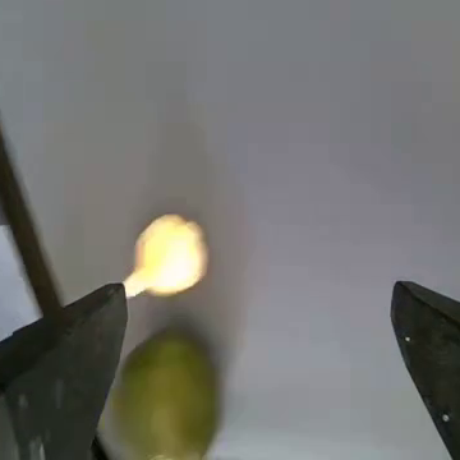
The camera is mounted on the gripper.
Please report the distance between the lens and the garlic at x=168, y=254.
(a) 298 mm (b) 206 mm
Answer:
b
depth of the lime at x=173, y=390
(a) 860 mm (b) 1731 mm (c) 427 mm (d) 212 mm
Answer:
d
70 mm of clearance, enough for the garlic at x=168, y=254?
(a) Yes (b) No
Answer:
a
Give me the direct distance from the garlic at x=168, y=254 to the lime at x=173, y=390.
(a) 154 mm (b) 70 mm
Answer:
b
